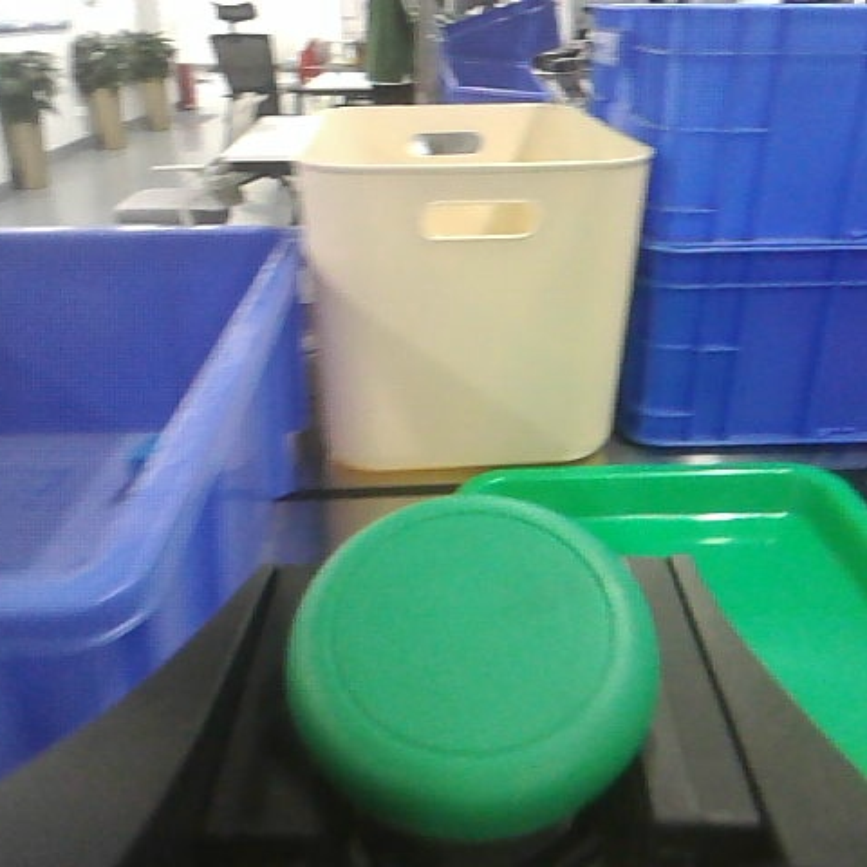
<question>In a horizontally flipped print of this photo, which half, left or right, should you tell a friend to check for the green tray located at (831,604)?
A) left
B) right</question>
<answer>A</answer>
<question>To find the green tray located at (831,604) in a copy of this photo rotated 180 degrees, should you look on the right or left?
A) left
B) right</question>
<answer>A</answer>
